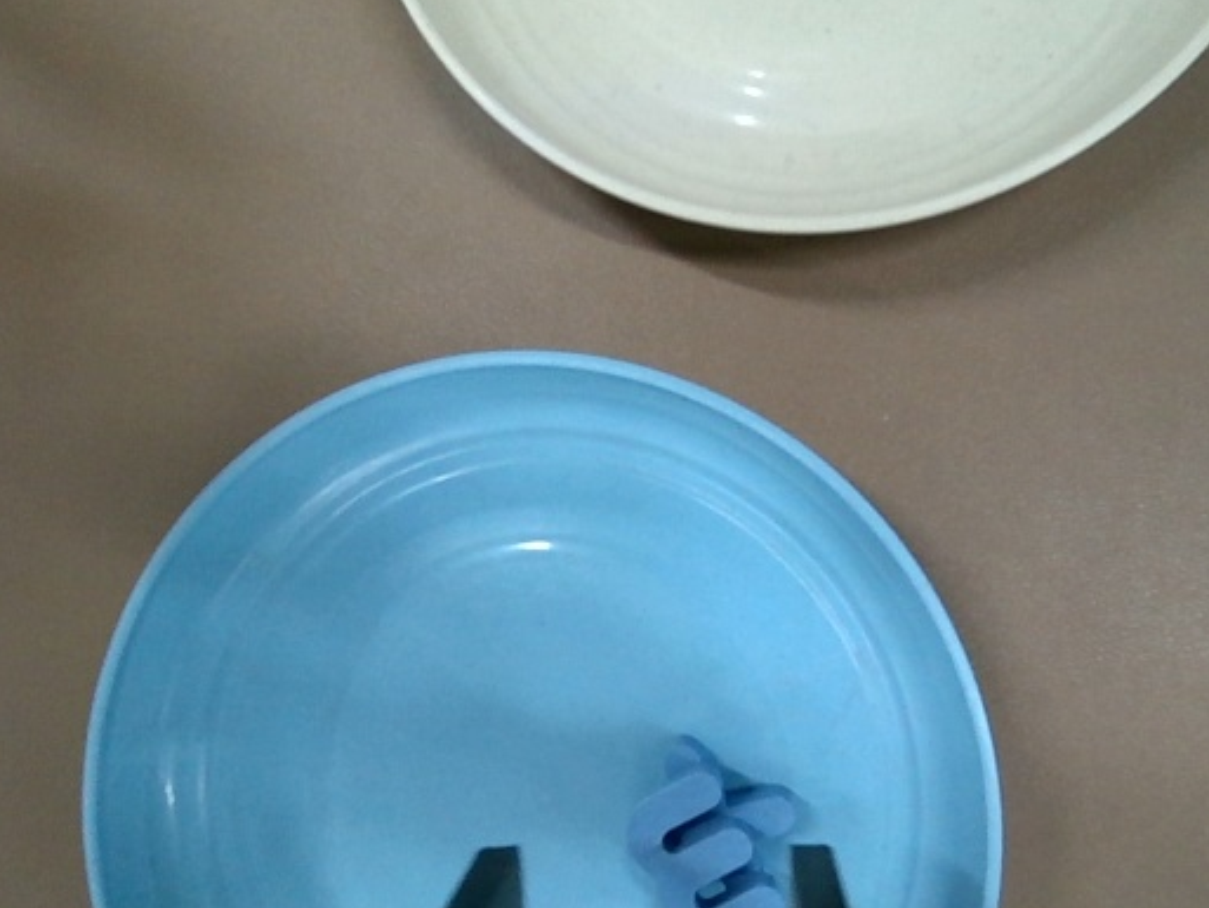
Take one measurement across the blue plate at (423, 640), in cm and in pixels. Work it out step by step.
Real size ≈ 20.9 cm
Edge pixels: (90, 734), (988, 734)
Size in pixels = 988 - 90 = 898 px
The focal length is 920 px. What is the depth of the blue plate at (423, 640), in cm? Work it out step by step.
Distance from the camera = focal length · real size / size in pixels = 920 · 20.9 / 898 = 21.4 cm
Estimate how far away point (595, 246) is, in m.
0.23
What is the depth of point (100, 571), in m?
0.25
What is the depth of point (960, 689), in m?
0.20
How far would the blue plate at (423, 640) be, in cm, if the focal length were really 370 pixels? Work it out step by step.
Distance from the camera = focal length · real size / size in pixels = 370 · 20.9 / 898 = 8.6 cm
